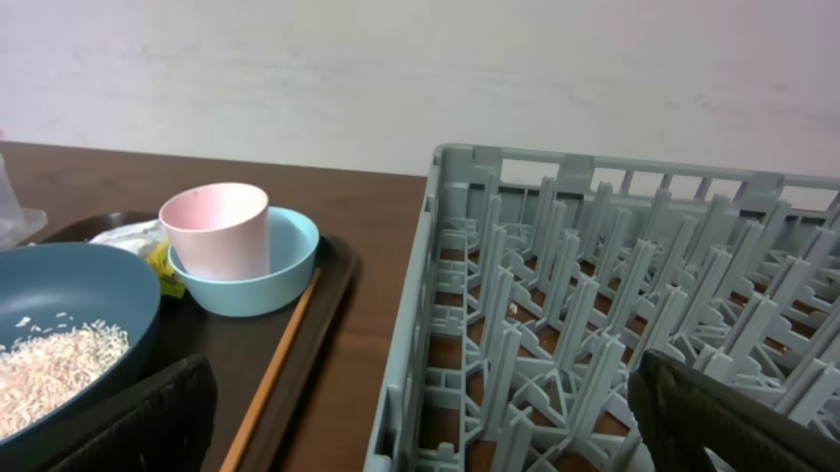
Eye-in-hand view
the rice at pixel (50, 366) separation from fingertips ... 32 cm
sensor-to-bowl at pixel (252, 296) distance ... 33 cm
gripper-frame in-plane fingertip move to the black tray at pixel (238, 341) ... Left 14 cm; down 14 cm
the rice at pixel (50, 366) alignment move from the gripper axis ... Left 25 cm; down 13 cm
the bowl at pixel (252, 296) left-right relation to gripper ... Left
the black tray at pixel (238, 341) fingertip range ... 27 cm
